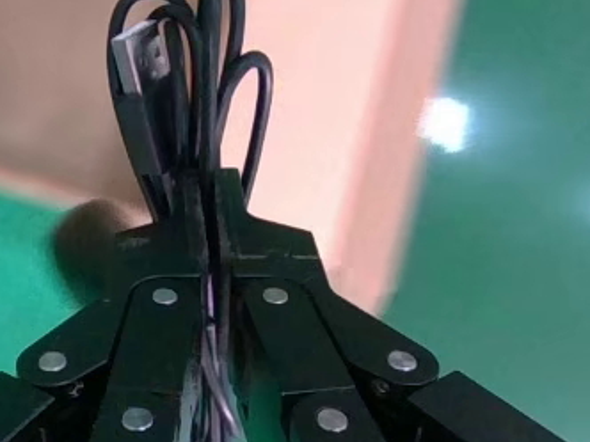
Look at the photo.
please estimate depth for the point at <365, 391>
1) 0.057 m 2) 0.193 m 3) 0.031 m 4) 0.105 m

4

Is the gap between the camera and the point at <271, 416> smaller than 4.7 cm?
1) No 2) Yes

1

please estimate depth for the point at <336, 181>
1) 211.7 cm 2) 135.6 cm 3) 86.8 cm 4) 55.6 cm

4

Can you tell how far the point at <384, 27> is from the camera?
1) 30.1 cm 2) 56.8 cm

2

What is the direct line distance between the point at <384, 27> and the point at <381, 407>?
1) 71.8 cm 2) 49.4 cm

2

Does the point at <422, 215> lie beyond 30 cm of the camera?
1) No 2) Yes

2

